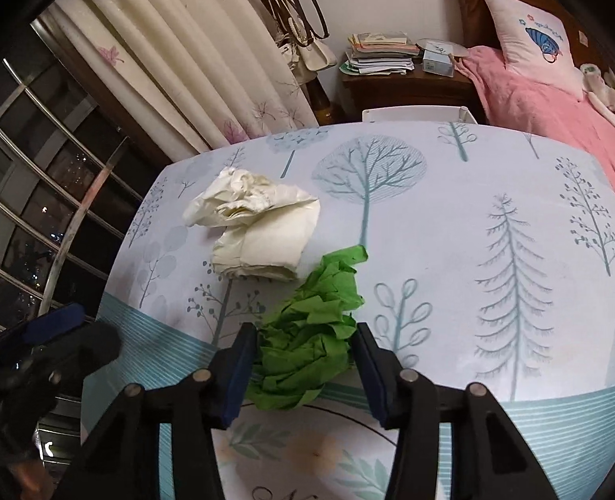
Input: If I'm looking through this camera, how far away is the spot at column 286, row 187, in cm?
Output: 14.5 cm.
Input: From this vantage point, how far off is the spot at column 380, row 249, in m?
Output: 0.156 m.
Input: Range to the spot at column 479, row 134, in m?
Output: 0.172 m.
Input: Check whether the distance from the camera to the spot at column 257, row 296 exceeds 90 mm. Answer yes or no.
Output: Yes.
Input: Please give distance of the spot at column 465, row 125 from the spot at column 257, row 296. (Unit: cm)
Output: 25.2 cm.
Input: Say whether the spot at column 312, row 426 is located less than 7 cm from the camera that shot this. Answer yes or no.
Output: No.
